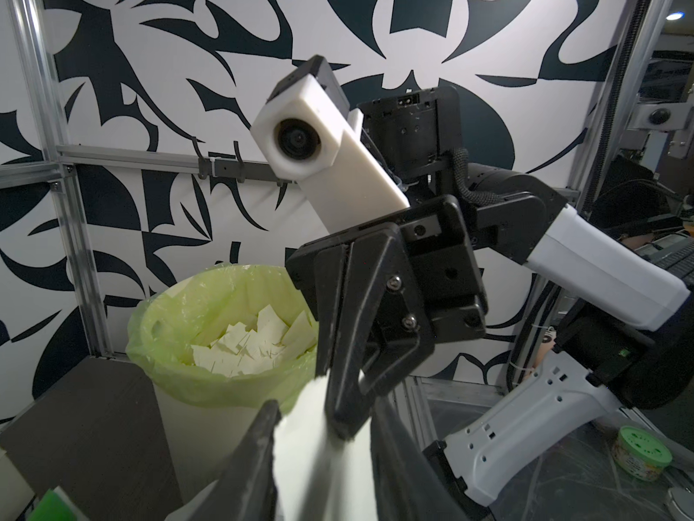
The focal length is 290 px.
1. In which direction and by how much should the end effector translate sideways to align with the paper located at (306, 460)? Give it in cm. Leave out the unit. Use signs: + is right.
-0.5
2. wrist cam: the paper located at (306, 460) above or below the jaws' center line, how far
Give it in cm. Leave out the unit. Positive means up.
-0.5
